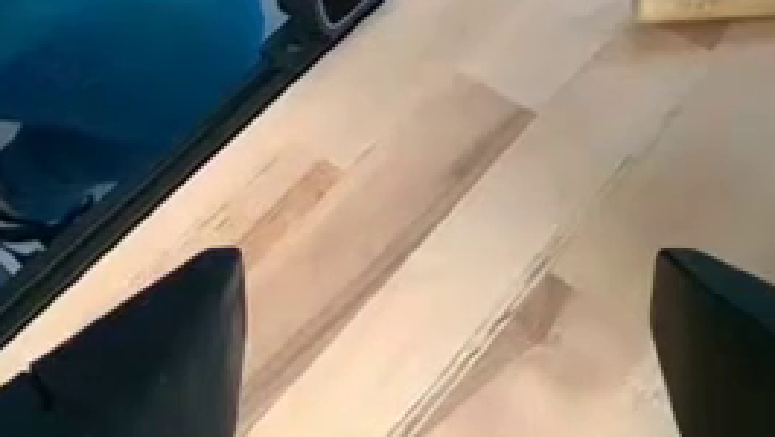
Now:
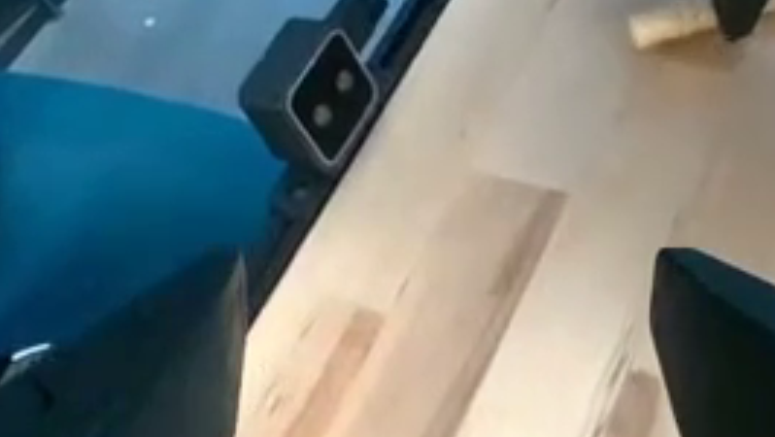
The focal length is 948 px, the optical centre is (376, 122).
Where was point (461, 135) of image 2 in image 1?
[455, 37]
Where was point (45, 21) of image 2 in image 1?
out of view
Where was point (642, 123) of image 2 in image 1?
[620, 71]
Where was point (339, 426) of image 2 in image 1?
[278, 254]
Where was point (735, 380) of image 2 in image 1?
on the gripper
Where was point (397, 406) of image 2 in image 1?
[335, 250]
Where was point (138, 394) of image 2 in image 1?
on the gripper
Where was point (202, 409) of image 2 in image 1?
on the gripper
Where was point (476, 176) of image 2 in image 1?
[459, 75]
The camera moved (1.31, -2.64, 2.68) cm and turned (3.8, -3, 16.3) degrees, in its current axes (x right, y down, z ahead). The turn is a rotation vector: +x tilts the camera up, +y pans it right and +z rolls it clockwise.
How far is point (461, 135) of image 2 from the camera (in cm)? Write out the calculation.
In image 1: (455, 37)
Lens distortion: small
With the camera's turn undone = (455, 37) rotated by (-3.8, 3, -16.3) degrees = (486, 73)
Disparity in y = 73 - 135 = -62 px
Pixels from centre = 73 - 122 = -49 px
Depth = (focal length * move down - pixels from centre * move ahead) / disparity = (948 * (-2.64) - (-49) * 2.68) / (-62) = (-2502.72 - (-131.32)) / (-62) = -2371.4 / (-62) = 38.2 cm
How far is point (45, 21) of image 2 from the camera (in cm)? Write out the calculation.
In image 1: out of view, so can't triangulate
Depth ~ 205.6 cm
